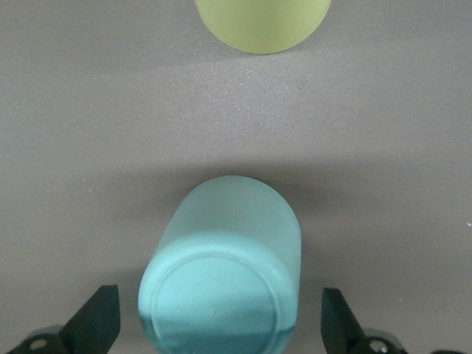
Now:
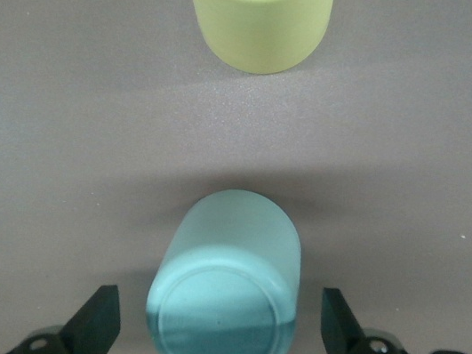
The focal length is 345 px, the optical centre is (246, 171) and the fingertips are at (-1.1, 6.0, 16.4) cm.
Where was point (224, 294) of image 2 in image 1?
[221, 282]
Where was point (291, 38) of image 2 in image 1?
[292, 13]
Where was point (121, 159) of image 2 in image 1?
[114, 144]
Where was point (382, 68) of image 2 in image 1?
[387, 48]
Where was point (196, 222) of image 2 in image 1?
[192, 208]
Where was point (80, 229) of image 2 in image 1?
[73, 218]
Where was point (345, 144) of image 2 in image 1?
[348, 128]
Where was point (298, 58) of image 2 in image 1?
[299, 37]
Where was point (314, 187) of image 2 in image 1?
[315, 173]
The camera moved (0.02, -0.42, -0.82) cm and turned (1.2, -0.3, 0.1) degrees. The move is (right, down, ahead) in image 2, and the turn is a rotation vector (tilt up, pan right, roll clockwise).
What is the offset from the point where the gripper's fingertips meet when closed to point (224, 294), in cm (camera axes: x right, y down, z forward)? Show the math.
In image 1: (221, 282)
Lens distortion: small
Without the rotation = (221, 282) rotated by (-1.2, 0.3, -0.1) degrees = (223, 290)
Shift in y = 290 − 294 = -4 px, too small to triangulate
Depth ≈ 12.1 cm
Right of the camera = (x − centre x) × depth ÷ focal length = (224 − 246) × 12.1 ÷ 345 = -0.8 cm
Down from the camera = (y − centre y) × depth ÷ focal length = (294 − 171) × 12.1 ÷ 345 = 4.3 cm
From the fingertips = (right, down, depth) − fingertips = (-0.8, 4.3, 12.1) − (-1.1, 6.0, 16.4) = (0.3, -1.7, -4.3) cm
Between the fingers? no
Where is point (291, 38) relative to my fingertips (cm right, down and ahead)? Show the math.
In image 1: (292, 13)
Lens distortion: small
Without the rotation = (292, 13) rotated by (-1.2, 0.3, -0.1) degrees = (293, 21)
Shift in y = 21 − 38 = -17 px
Pixels from centre = 21 − 171 = -150 px
Depth = (focal length × move down − pixels from centre × move ahead) ÷ shift = (345 × (-0.42) − (-150) × (-0.82)) ÷ (-17) = (-144.9 − 123) ÷ (-17) = -267.9 ÷ (-17) = 15.8 cm
Right of the camera = (x − centre x) × depth ÷ focal length = (291 − 246) × 15.8 ÷ 345 = 2.1 cm
Down from the camera = (y − centre y) × depth ÷ focal length = (38 − 171) × 15.8 ÷ 345 = -6.1 cm
From the fingertips = (right, down, depth) − fingertips = (2.1, -6.1, 15.8) − (-1.1, 6.0, 16.4) = (3.2, -12.1, -0.6) cm
Between the fingers? no
